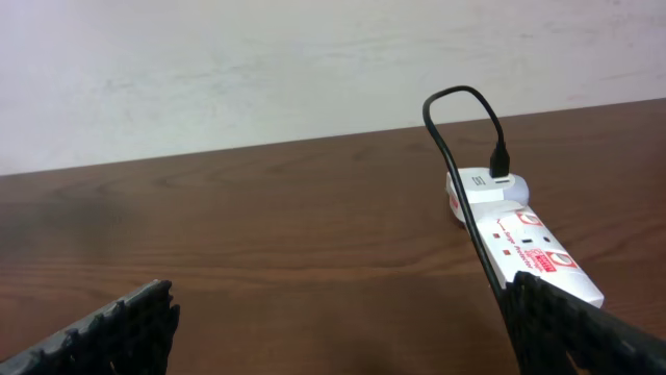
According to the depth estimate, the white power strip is 0.300 m from the camera.
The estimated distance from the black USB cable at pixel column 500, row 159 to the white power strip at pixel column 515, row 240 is 0.078 m.
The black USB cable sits 0.325 m from the camera.
